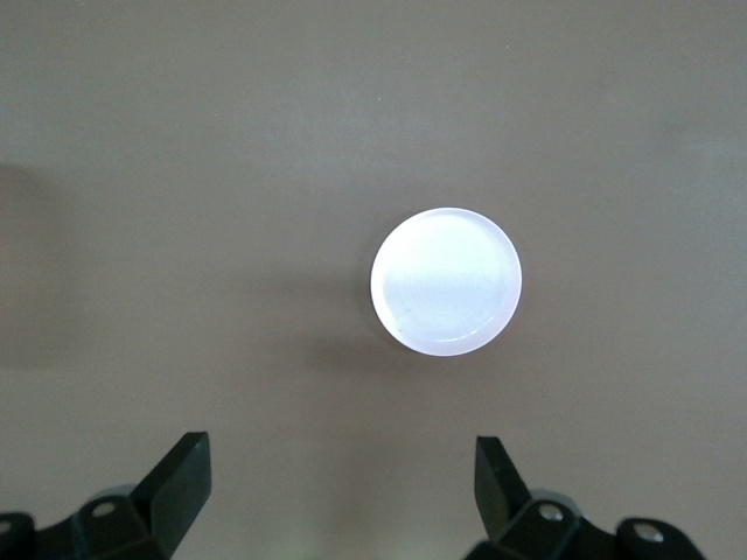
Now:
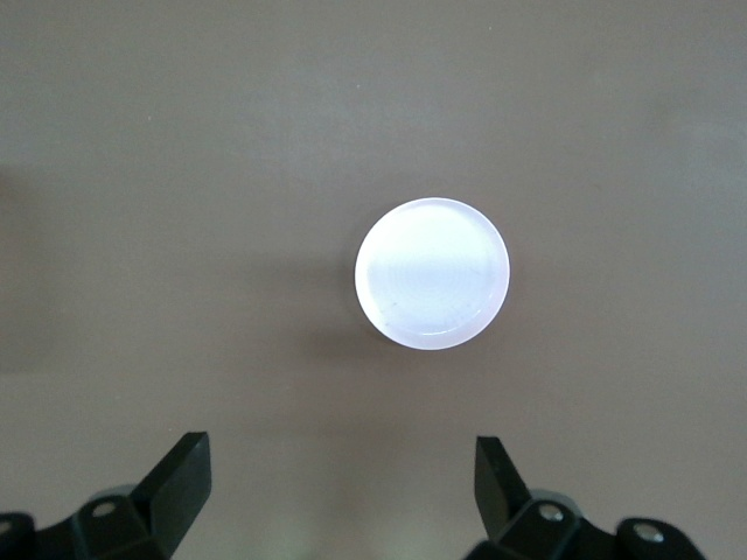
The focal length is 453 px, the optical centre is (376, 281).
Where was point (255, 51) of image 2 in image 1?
[281, 62]
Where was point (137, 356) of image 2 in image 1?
[153, 355]
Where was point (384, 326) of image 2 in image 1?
[397, 331]
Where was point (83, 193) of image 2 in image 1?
[108, 193]
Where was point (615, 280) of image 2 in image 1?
[623, 293]
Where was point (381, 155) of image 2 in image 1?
[399, 165]
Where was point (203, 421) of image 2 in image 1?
[212, 423]
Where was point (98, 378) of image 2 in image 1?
[114, 376]
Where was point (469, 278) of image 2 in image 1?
[482, 287]
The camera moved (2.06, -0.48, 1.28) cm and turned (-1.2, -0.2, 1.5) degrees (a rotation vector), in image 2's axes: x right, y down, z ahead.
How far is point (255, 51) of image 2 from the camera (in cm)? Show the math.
Match in image 1: (281, 62)
Lens distortion: small
Corrected for the turn = (281, 62) rotated by (1.2, 0.2, -1.5) degrees = (276, 53)
Disparity in x = 276 − 255 = 21 px
Pixels from centre = 276 − 376 = -100 px
Depth = (focal length × move right − pixels from centre × move ahead) ÷ disparity = (453 × 2.06 − (-100) × 1.28) ÷ 21 = (933.18 − (-128)) ÷ 21 = 1061.18 ÷ 21 = 50.5 cm
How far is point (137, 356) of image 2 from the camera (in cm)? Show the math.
Match in image 1: (153, 355)
Lens distortion: small
Corrected for the turn = (153, 355) rotated by (1.2, 0.2, -1.5) degrees = (158, 351)
Disparity in x = 158 − 137 = 21 px
Pixels from centre = 158 − 376 = -218 px
Depth = (focal length × move right − pixels from centre × move ahead) ÷ disparity = (453 × 2.06 − (-218) × 1.28) ÷ 21 = (933.18 − (-279.04)) ÷ 21 = 1212.22 ÷ 21 = 57.7 cm
